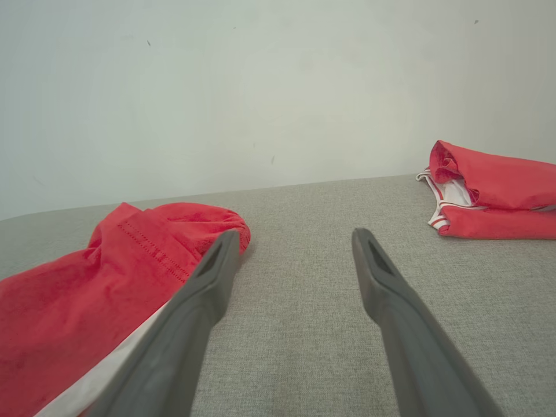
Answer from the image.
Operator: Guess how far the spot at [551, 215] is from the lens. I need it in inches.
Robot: 9.3 inches.
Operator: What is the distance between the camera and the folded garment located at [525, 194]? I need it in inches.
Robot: 9.6 inches.
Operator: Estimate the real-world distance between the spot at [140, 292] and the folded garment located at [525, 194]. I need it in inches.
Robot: 13.4 inches.
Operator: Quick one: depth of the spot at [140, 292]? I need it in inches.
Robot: 7.6 inches.
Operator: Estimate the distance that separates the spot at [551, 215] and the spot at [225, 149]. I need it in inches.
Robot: 21.3 inches.
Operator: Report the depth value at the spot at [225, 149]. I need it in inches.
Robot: 24.2 inches.
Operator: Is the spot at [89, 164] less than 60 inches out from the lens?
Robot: Yes.
